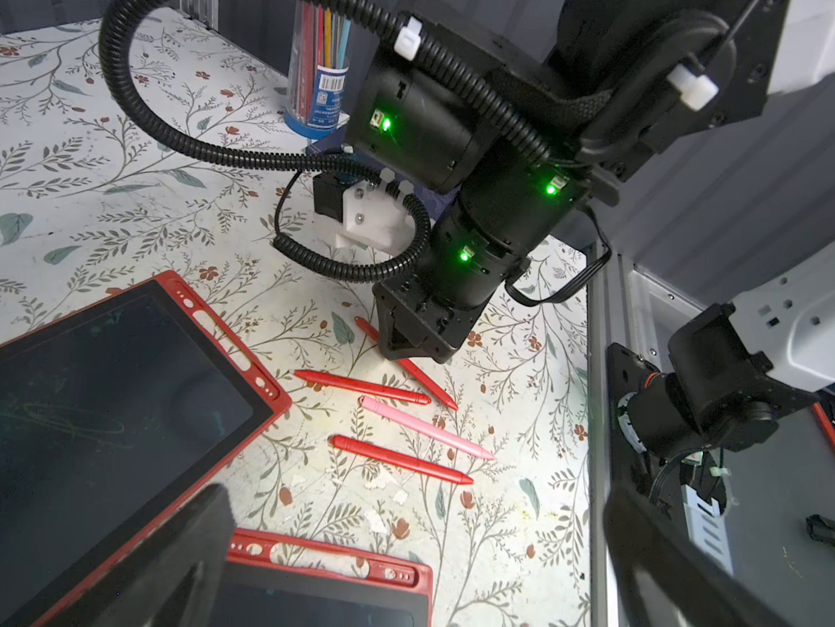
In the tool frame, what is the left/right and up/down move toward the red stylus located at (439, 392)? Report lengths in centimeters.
Right by 2.2 centimeters; down by 13.7 centimeters.
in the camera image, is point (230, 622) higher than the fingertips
No.
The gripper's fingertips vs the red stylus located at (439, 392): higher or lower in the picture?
Lower.
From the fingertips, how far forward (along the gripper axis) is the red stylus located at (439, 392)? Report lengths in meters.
About 0.192 meters.
